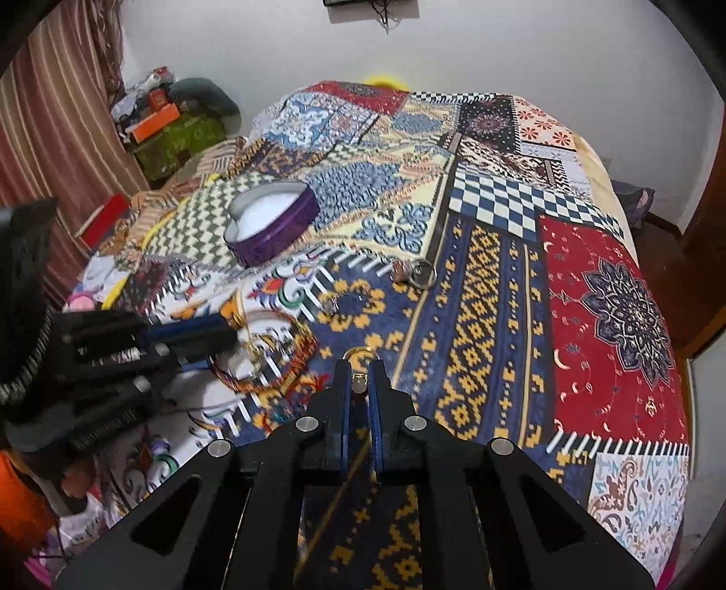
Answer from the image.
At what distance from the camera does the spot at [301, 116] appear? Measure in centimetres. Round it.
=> 50cm
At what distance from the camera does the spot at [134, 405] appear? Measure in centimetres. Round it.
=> 9cm
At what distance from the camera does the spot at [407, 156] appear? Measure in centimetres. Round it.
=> 31cm
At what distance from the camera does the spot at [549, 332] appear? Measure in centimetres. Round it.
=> 14cm
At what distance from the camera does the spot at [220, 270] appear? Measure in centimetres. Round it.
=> 27cm
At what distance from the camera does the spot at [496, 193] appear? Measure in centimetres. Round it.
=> 23cm
